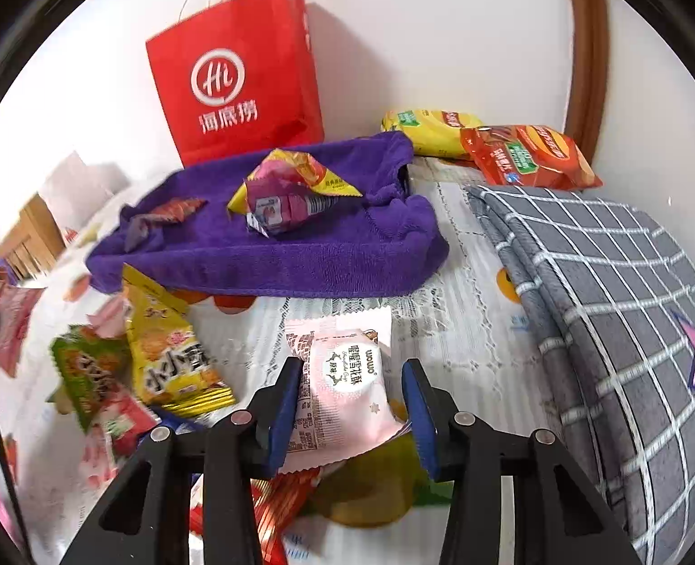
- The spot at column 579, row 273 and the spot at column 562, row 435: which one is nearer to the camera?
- The spot at column 562, row 435
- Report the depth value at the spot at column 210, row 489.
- About 4.5 centimeters
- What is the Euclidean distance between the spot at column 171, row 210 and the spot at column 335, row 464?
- About 28.7 centimeters
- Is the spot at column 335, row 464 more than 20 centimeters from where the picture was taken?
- No
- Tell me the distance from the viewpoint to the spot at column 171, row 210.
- About 25.3 centimeters
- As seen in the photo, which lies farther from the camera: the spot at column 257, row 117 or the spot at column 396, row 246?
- The spot at column 257, row 117
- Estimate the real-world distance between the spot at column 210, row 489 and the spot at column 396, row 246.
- About 13.7 centimeters
